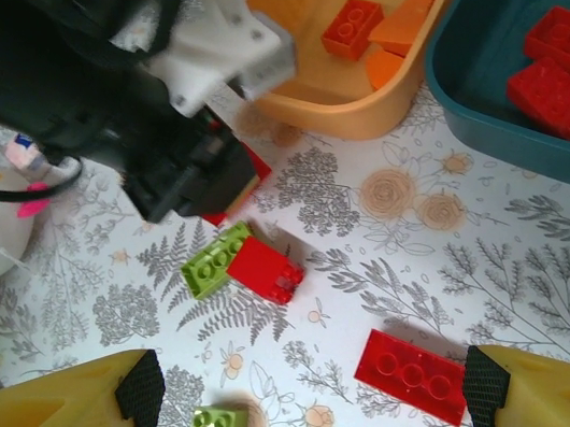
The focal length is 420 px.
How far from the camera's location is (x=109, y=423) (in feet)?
0.238

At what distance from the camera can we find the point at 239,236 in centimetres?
33.5

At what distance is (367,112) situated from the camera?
0.281 metres

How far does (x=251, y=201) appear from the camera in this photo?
0.354 metres

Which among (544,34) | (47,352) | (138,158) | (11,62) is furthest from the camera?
(47,352)

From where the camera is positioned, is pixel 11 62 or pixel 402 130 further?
pixel 402 130

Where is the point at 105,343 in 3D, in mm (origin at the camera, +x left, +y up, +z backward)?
(149, -109, -359)

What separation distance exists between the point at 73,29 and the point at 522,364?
0.179m

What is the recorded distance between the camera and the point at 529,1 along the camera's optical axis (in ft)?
1.031

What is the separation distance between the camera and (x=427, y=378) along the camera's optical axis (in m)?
0.237

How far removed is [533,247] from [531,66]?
0.125 metres

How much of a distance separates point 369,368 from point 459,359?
0.186ft

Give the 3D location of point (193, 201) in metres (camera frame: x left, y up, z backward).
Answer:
(0.056, 0.007, -0.261)

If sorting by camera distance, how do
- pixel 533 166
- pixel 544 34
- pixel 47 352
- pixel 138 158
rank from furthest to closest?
pixel 47 352 > pixel 544 34 > pixel 533 166 > pixel 138 158

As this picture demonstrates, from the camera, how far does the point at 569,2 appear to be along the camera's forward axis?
0.302m

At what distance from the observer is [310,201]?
0.332 metres

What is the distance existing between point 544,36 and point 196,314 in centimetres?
33.0

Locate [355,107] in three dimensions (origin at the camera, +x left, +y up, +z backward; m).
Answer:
(-0.046, 0.069, -0.268)

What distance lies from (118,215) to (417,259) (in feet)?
0.914

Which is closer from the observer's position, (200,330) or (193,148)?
(193,148)

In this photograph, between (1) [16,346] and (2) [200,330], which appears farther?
(1) [16,346]

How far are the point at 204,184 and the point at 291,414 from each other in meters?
0.162

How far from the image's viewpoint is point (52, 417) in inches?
2.65
